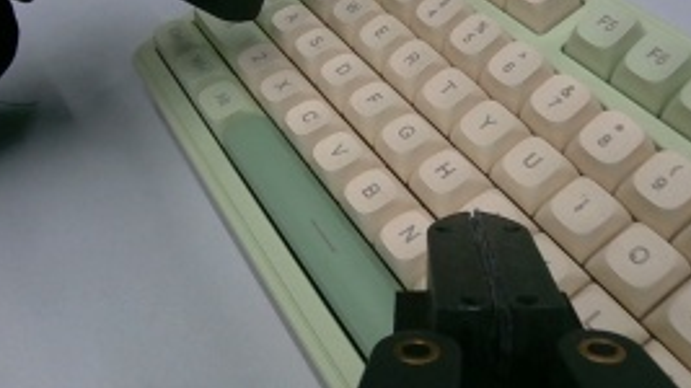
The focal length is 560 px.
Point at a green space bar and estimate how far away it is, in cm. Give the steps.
Pixel: (350, 275)
Edge pixels: (287, 244), (338, 209)
Size in pixels = √((338 - 287)² + (244 - 209)²) = 62 px
Real size ≈ 1.7 cm
Depth = focal length × real size / size in pixels = 560 × 1.7 / 62 = 15.4 cm
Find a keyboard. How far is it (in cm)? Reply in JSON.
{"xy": [446, 81], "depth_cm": 17.3}
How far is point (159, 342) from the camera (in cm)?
17.9
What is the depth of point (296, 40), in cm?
19.9
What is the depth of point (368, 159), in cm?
16.6
